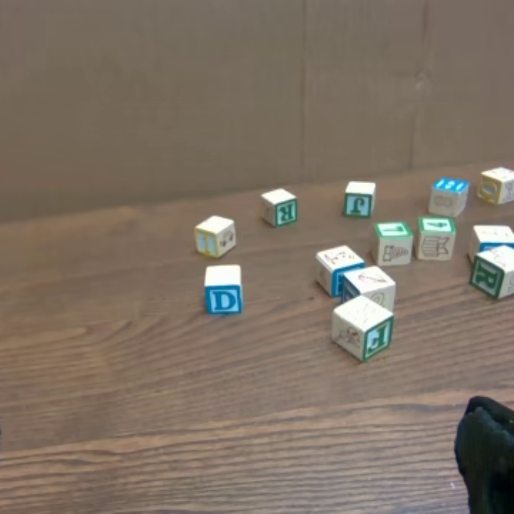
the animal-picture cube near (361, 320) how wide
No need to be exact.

5 centimetres

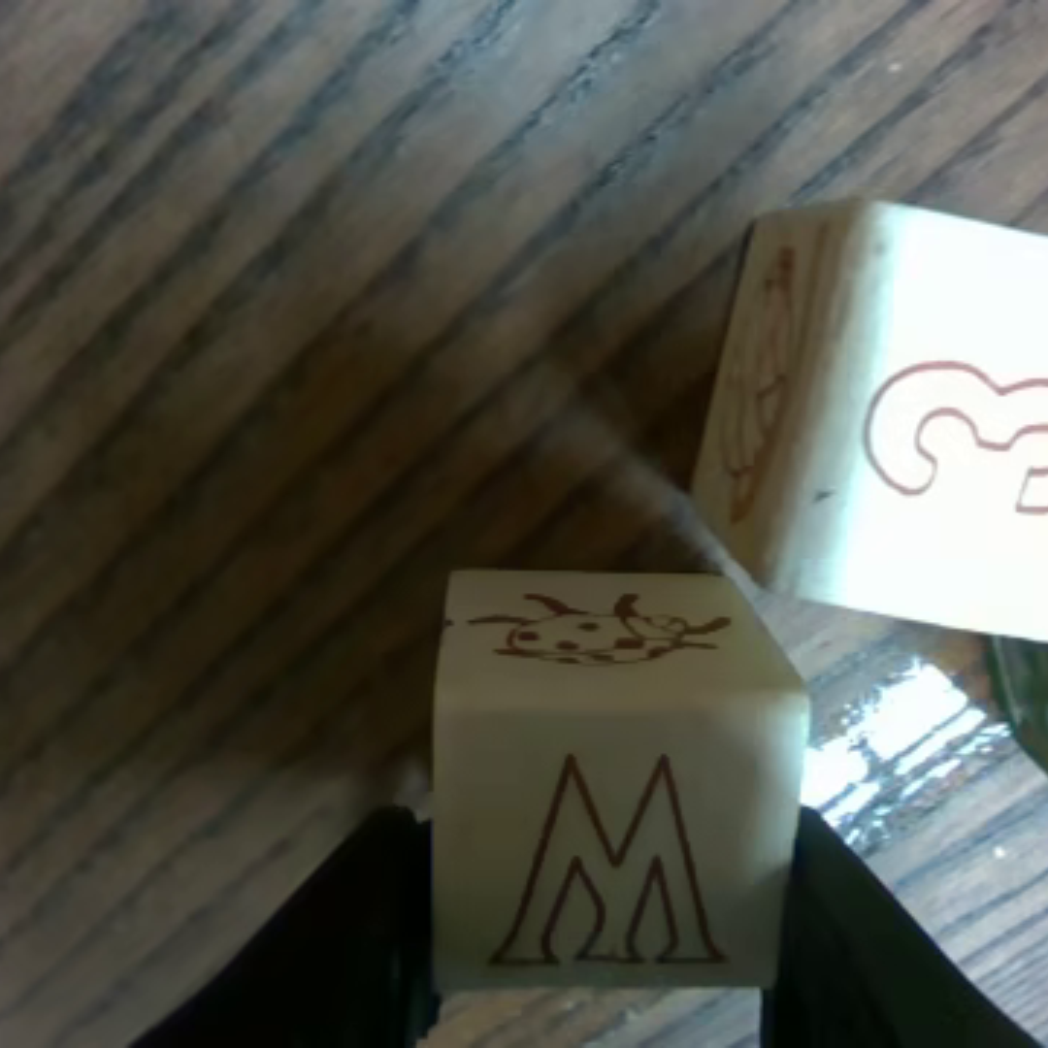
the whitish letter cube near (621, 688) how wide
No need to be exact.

3 centimetres

